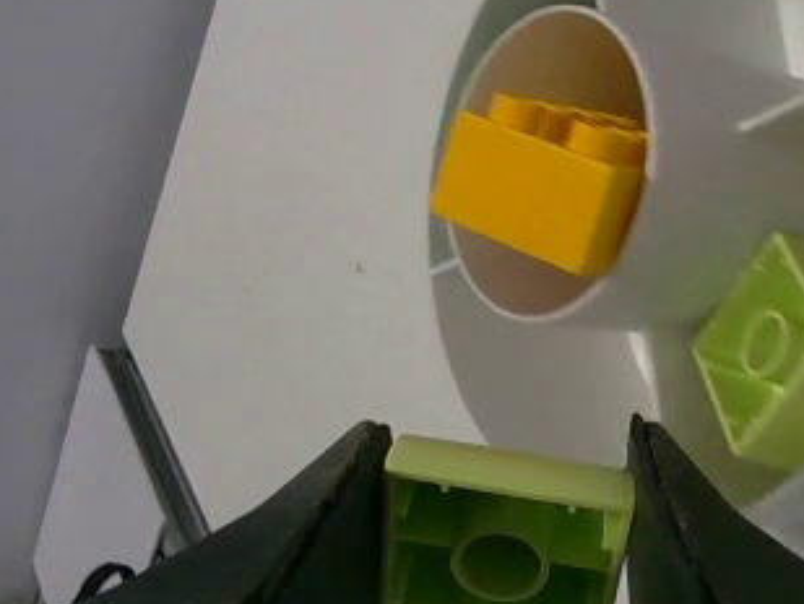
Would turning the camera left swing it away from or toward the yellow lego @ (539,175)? away from
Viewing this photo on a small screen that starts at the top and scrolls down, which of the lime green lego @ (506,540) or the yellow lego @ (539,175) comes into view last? the lime green lego
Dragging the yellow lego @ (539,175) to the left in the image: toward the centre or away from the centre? toward the centre
